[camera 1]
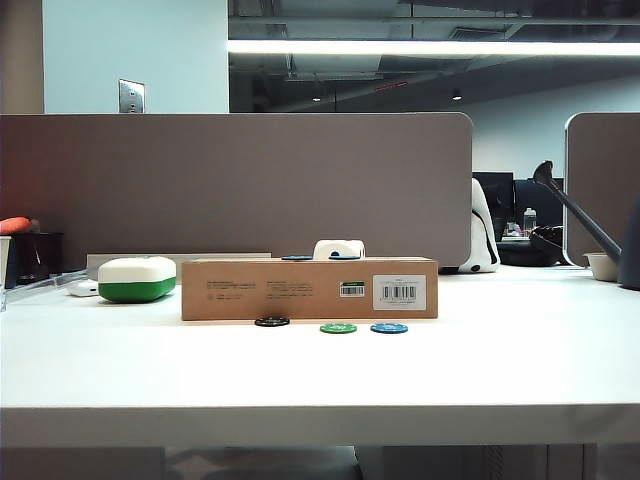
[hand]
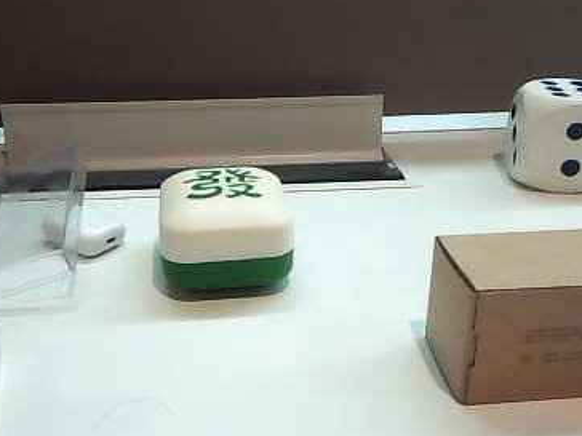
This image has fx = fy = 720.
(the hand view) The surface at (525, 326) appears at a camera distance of 36 cm.
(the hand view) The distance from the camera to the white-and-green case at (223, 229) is 45 cm.
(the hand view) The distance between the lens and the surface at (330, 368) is 40 cm.
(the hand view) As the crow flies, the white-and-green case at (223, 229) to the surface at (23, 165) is 33 cm.
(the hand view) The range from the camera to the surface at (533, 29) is 75 cm.
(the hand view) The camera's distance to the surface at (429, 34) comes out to 74 cm.
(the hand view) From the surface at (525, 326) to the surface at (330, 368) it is 11 cm.
